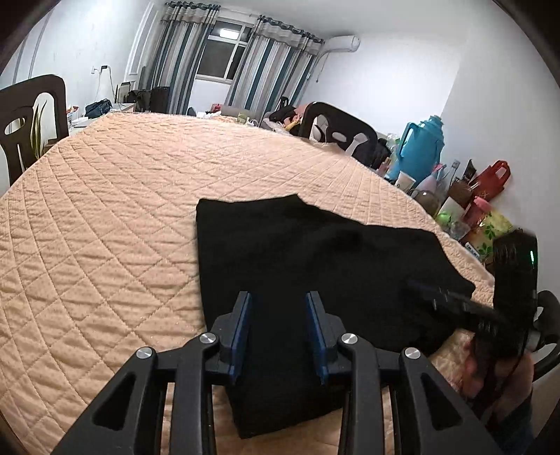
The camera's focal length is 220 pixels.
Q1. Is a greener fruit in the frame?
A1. nope

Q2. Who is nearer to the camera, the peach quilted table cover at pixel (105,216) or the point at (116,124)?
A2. the peach quilted table cover at pixel (105,216)

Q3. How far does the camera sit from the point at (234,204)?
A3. roughly 0.218 m

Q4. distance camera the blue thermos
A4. roughly 0.628 m

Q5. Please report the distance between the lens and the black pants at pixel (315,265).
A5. roughly 0.185 m

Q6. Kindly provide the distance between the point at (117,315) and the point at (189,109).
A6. roughly 2.429 m

